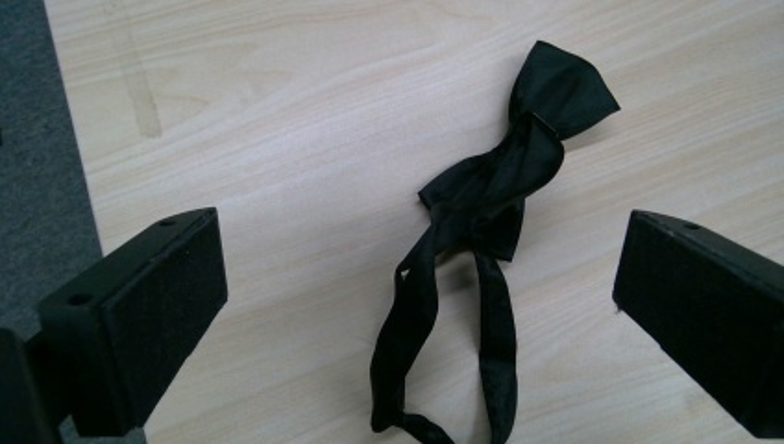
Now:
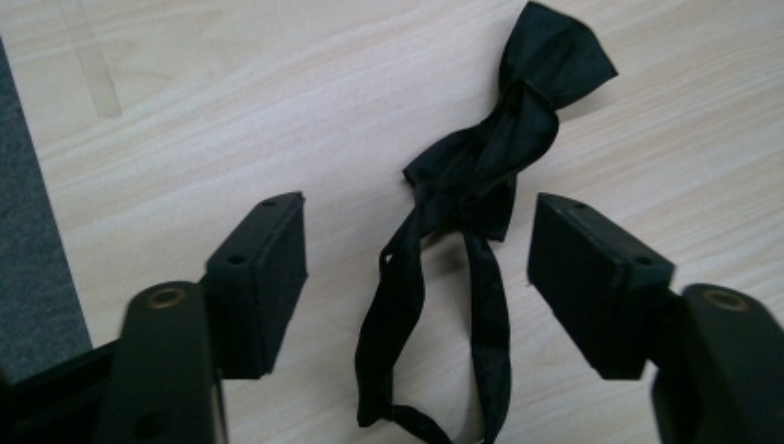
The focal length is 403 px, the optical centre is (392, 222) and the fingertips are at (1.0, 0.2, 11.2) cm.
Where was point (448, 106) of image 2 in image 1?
[461, 134]
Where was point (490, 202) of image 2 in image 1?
[499, 224]
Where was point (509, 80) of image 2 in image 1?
[518, 112]
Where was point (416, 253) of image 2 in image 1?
[431, 269]
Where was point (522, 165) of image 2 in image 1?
[529, 190]
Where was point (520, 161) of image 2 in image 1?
[528, 187]
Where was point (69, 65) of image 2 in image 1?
[117, 89]
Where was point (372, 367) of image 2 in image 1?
[385, 376]
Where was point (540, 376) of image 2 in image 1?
[545, 391]
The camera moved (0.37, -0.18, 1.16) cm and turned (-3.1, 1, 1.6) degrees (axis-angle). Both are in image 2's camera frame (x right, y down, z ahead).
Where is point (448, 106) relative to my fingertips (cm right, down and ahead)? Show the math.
Same point in image 1: (461, 134)
Lens distortion: small
With the camera's turn undone = (461, 134) rotated by (3.1, -1, -1.6) degrees = (452, 109)
Parallax in x = 452 - 448 = 4 px, too small to triangulate
Depth by eye ~ 17.5 cm
Right of the camera = (x - centre x) * depth / focal length = (448 - 392) * 17.5 / 403 = 2.4 cm
Down from the camera = (y - centre y) * depth / focal length = (106 - 222) * 17.5 / 403 = -5.0 cm
Offset = (right, down, depth) - fingertips = (2.4, -5.0, 17.5) - (1.0, 0.2, 11.2) = (1.4, -5.2, 6.3) cm
Between the fingers? no
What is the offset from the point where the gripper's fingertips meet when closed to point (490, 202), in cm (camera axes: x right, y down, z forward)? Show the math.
Same point in image 1: (499, 224)
Lens distortion: small
With the camera's turn undone = (499, 224) rotated by (3.1, -1, -1.6) degrees = (491, 199)
Parallax in y = 199 - 202 = -3 px, too small to triangulate
Depth by eye ~ 16.2 cm
Right of the camera = (x - centre x) * depth / focal length = (490 - 392) * 16.2 / 403 = 3.9 cm
Down from the camera = (y - centre y) * depth / focal length = (202 - 222) * 16.2 / 403 = -0.8 cm
Offset = (right, down, depth) - fingertips = (3.9, -0.8, 16.2) - (1.0, 0.2, 11.2) = (2.9, -1.0, 5.0) cm
Between the fingers? no
